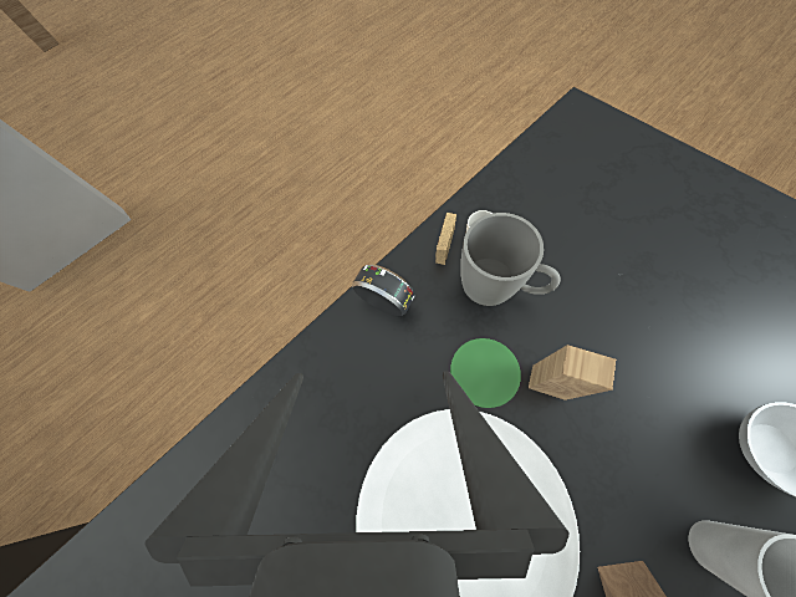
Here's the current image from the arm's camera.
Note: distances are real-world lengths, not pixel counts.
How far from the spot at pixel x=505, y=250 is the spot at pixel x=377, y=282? 197 mm
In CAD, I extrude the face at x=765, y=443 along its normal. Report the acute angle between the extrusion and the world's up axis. 0°
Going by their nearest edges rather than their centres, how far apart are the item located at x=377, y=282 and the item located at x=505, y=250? 71 mm
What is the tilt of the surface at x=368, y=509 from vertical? 69°
